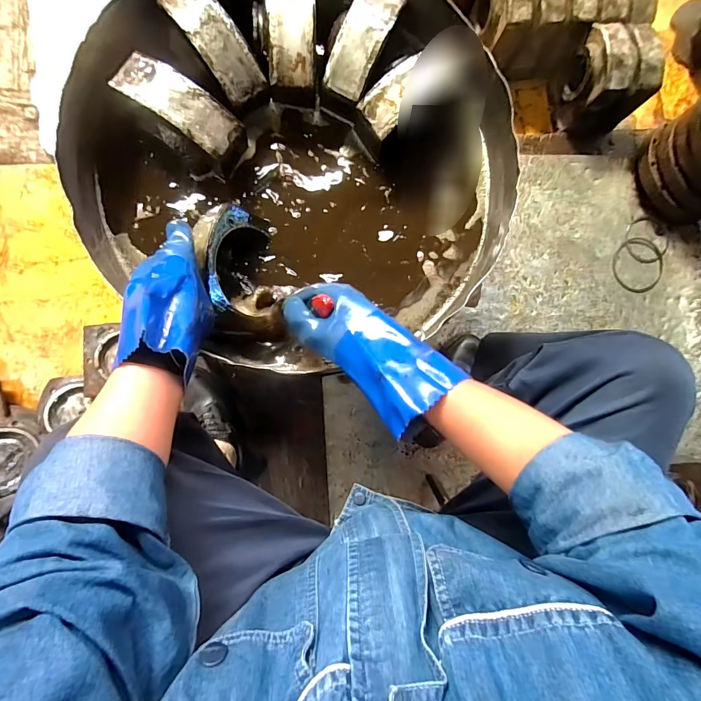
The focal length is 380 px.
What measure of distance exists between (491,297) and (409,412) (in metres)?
0.679

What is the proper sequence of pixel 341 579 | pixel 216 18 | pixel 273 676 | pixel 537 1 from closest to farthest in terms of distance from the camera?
pixel 273 676, pixel 341 579, pixel 216 18, pixel 537 1

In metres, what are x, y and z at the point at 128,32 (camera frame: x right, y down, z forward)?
(-0.291, -0.416, 0.492)

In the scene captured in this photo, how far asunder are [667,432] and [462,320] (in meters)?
0.536

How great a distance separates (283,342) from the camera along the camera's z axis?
0.549 metres

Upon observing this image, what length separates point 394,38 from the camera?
570 mm

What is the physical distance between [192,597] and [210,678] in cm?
11.0

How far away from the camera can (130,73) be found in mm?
482

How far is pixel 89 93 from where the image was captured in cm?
49.1

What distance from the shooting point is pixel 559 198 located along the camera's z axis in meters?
0.950

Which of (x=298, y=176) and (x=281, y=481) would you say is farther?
(x=281, y=481)

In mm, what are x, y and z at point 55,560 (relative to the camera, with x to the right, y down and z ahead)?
(-197, 140, 251)

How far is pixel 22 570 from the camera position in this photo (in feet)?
0.795

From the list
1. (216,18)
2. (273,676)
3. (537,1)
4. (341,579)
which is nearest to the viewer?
(273,676)

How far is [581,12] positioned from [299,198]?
85.5cm

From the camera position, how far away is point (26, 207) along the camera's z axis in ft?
2.807

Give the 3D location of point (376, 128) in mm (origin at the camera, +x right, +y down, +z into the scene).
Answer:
(37, -310, 524)

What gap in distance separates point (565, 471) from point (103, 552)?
34.4 cm

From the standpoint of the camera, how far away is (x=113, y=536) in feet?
0.914

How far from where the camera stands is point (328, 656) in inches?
8.55

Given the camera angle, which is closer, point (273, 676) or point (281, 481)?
point (273, 676)

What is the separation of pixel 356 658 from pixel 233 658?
0.078 meters
